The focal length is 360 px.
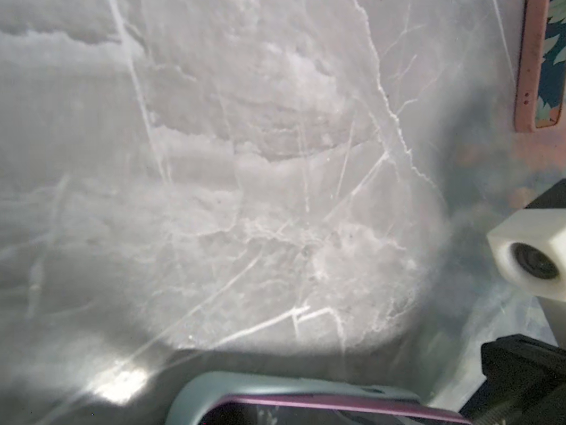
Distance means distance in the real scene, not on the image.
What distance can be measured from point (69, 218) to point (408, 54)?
153 mm

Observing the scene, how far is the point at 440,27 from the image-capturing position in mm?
190

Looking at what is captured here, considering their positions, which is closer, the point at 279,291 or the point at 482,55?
the point at 279,291

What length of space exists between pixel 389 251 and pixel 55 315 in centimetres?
14.4

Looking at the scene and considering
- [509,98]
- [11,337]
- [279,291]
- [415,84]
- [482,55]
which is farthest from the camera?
[509,98]

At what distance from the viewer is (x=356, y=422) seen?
12.4 centimetres

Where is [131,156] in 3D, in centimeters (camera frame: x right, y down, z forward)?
(-3.6, -1.2, 7.9)

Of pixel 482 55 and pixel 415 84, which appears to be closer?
pixel 415 84

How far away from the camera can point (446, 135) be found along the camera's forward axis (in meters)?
0.207

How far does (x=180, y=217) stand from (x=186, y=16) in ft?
0.152

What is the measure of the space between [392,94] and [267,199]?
81 millimetres

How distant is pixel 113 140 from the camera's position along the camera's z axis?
0.076 metres

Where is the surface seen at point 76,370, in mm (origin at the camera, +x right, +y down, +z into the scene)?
(-47, 34, 71)

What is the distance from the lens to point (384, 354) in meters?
0.181

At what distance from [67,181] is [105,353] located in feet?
0.128

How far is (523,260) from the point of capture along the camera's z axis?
18.2cm

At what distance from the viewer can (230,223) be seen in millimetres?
103

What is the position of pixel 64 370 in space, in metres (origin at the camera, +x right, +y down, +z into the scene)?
(-0.049, 0.033, 0.069)

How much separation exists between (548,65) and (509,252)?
17.8 cm

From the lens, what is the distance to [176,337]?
0.299 feet

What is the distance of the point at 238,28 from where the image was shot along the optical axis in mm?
101

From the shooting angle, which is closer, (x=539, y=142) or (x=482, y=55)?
(x=482, y=55)

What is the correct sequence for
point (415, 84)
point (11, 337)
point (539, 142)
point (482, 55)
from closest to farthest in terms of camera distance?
1. point (11, 337)
2. point (415, 84)
3. point (482, 55)
4. point (539, 142)
